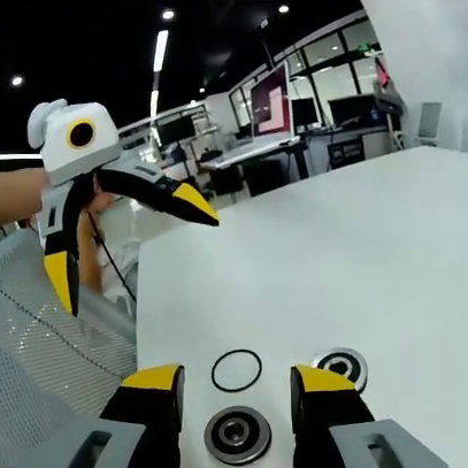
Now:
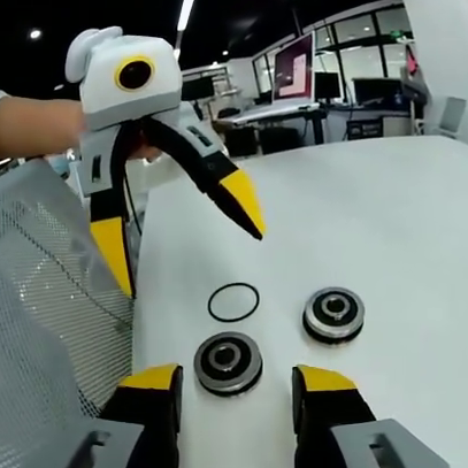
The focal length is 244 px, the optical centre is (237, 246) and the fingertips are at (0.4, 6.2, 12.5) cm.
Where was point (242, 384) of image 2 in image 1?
[253, 455]
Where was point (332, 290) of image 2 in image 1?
[334, 352]
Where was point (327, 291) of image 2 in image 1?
[328, 354]
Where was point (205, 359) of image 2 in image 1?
[215, 434]
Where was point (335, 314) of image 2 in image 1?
[339, 373]
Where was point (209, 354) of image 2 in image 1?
[219, 430]
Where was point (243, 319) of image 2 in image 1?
[247, 388]
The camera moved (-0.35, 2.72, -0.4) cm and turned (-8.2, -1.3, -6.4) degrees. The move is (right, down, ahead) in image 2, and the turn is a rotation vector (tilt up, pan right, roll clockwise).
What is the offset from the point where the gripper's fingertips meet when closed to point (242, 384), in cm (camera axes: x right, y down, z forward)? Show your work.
In image 1: (253, 455)
Lens distortion: too large to triangulate
Depth ≈ 12.3 cm
Right of the camera ≈ 0.2 cm
Down from the camera ≈ 7.9 cm
Offset = (right, down, depth) - fingertips = (0.2, 7.9, 12.3) - (0.4, 6.2, 12.5) = (-0.2, 1.7, -0.2) cm
Between the fingers? maybe
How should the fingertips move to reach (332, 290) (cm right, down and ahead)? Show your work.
In image 1: (334, 352)
Lens distortion: too large to triangulate
Depth ≈ 16.5 cm
Right of the camera ≈ 6.9 cm
Down from the camera ≈ 3.2 cm
Offset = (right, down, depth) - fingertips = (6.9, 3.2, 16.5) - (0.4, 6.2, 12.5) = (6.5, -3.0, 4.0) cm
Between the fingers? no
